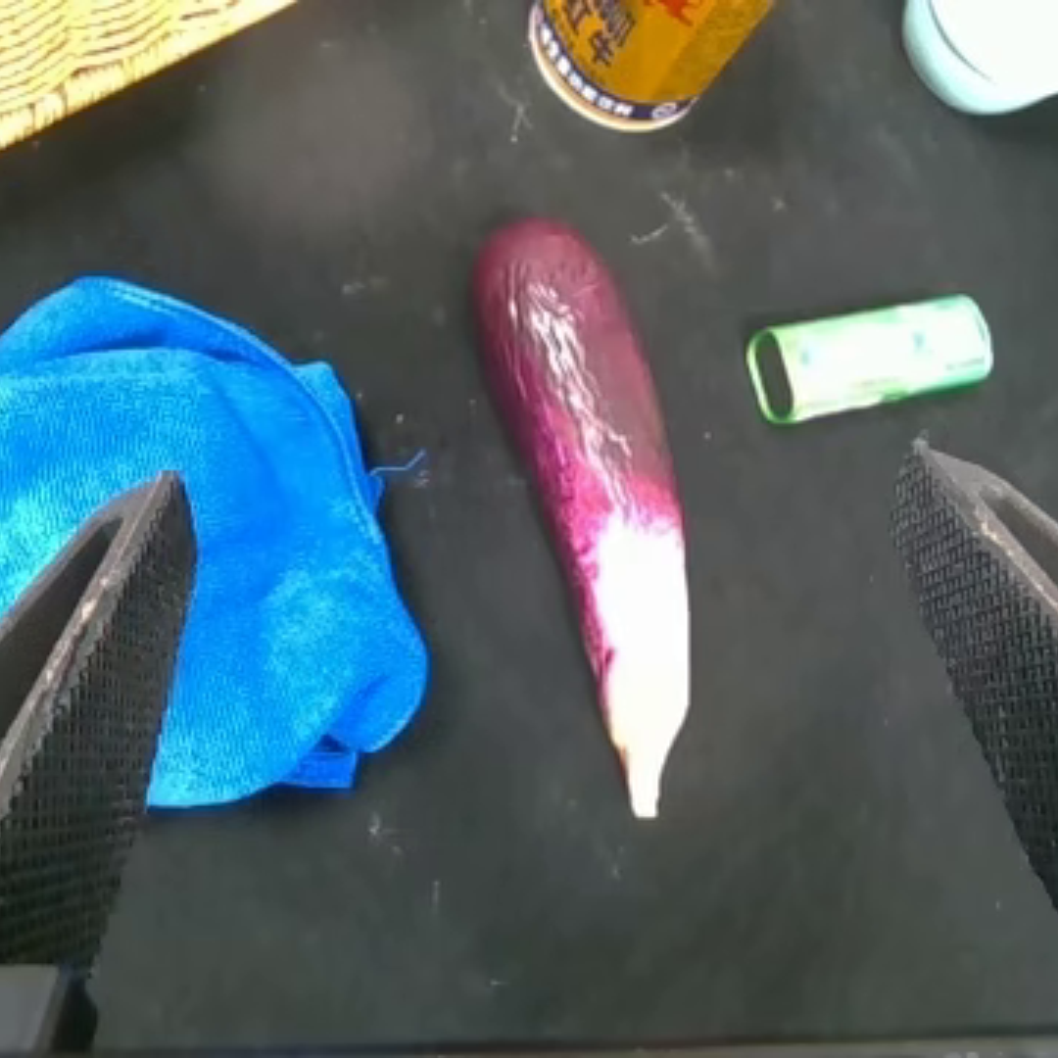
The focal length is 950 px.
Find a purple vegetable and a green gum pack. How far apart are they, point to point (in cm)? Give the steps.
Purple vegetable: pixel (592, 483), depth ≈ 25.8 cm
Green gum pack: pixel (871, 357), depth ≈ 31.3 cm
Offset in the image plane ≈ 10.9 cm
Depth offset = 31.3 − 25.8 = 5.5 cm
Straight-line distance = √(offset in the image plane² + depth offset²) = √(10.9² + 5.5²) = 12.2 cm
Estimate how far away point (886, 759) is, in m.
0.302
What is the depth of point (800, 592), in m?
0.306
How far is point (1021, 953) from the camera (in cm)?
30.2
